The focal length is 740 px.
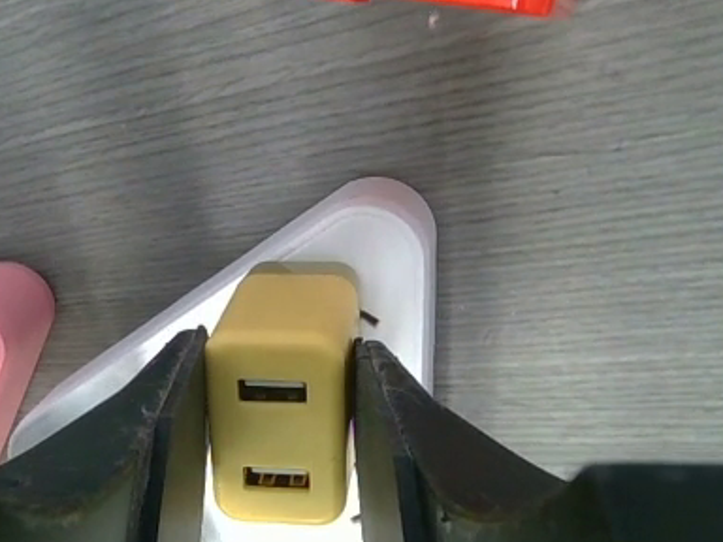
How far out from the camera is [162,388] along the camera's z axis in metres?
0.11

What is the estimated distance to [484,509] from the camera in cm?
6.8

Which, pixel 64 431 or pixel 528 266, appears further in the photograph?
pixel 528 266

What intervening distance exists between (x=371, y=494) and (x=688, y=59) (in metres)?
0.12

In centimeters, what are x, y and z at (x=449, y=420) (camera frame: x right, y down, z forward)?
(1.2, 2.0, 10.1)

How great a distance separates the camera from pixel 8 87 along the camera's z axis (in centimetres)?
22.3

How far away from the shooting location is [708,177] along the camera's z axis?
17.0cm

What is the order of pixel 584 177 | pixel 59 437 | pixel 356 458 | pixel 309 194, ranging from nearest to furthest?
1. pixel 59 437
2. pixel 356 458
3. pixel 584 177
4. pixel 309 194

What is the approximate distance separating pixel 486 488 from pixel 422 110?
126 mm

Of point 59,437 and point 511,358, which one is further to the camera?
point 511,358

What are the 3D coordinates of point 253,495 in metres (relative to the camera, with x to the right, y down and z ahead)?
(-0.021, 0.043, 0.138)

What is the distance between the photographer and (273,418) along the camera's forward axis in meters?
0.13

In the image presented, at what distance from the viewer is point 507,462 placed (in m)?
0.09

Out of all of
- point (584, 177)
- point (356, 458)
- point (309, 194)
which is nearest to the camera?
point (356, 458)

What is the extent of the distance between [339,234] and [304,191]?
40mm

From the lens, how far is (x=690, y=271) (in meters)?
0.18

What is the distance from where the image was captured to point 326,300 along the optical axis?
0.14 m

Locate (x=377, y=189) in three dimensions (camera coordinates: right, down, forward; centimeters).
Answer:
(0.4, -2.0, 17.9)

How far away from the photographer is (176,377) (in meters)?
0.12

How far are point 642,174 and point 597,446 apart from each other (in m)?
0.07

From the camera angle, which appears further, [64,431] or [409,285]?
[409,285]

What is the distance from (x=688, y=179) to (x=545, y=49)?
0.143 ft

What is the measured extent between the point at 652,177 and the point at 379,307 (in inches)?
2.72
